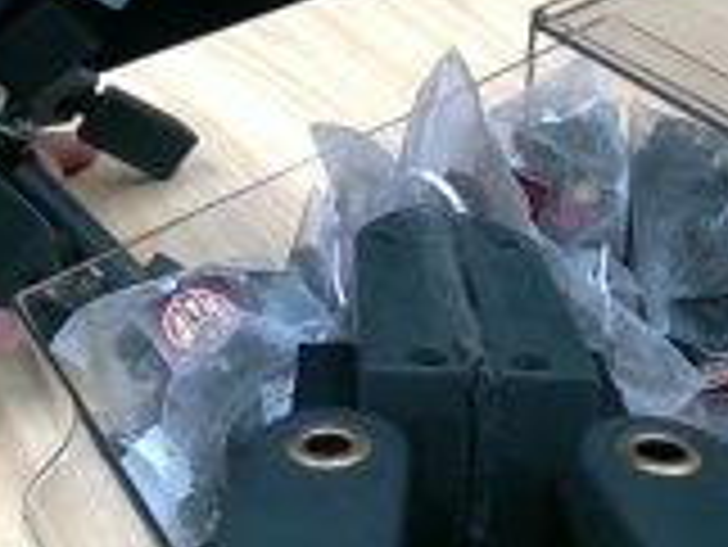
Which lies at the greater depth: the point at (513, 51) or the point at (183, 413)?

point at (513, 51)

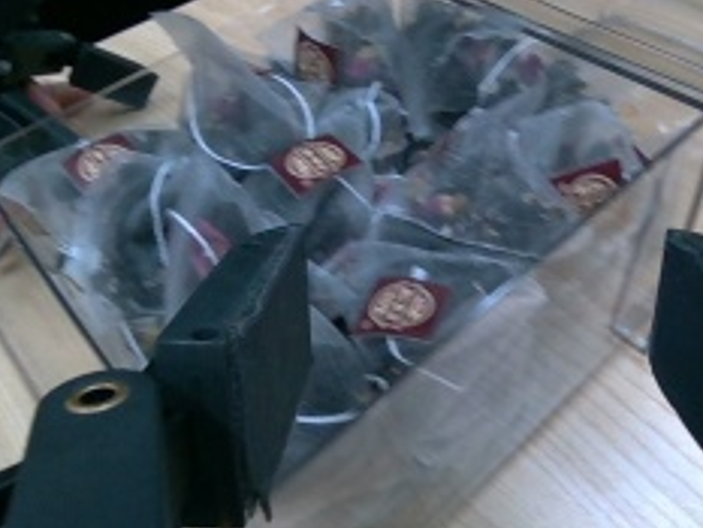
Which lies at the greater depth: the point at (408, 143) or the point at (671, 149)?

point at (408, 143)

